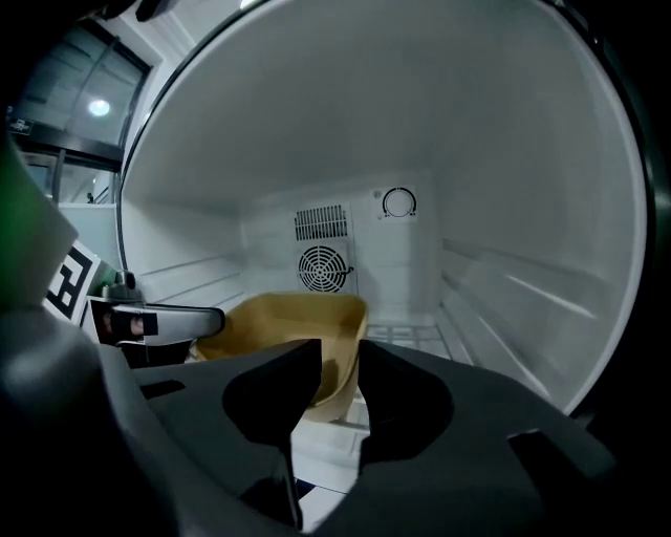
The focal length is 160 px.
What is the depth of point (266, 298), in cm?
18.8
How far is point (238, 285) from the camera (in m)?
0.290
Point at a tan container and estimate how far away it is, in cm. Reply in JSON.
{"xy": [268, 319], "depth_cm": 18.7}
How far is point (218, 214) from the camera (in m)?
0.243
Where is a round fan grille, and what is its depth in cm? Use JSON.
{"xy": [322, 271], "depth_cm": 24.5}
